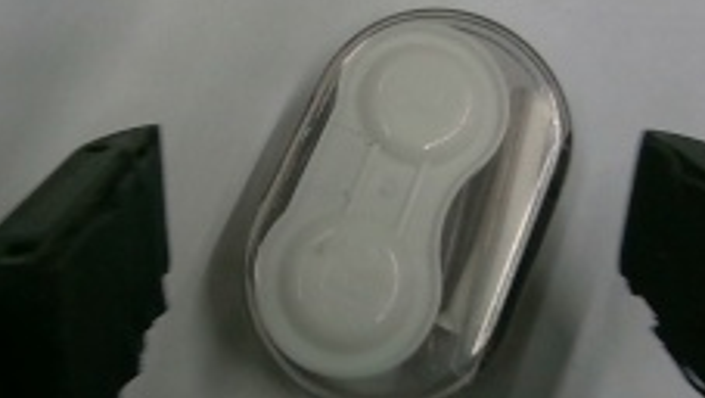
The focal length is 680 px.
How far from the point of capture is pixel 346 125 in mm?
102

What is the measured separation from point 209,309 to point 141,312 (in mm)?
31

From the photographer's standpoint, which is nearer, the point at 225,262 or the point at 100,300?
the point at 100,300

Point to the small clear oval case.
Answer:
[408,206]

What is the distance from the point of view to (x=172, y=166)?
118 millimetres

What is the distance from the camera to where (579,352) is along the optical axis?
11.5 cm

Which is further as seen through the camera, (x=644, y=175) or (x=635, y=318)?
(x=635, y=318)

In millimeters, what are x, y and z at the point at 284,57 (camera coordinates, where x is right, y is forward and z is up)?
(-13, 123, 26)

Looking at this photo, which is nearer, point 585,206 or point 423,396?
point 423,396

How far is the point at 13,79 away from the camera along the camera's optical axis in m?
0.12

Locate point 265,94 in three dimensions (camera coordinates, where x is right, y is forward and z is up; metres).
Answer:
(-0.016, 0.122, 0.019)

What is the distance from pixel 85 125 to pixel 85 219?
2.11 inches

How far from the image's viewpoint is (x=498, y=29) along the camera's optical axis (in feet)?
0.35

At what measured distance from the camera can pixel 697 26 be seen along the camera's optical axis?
12.9 centimetres

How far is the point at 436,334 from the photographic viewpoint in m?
0.10

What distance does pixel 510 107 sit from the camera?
10.5 centimetres

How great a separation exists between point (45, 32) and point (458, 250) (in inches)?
3.34
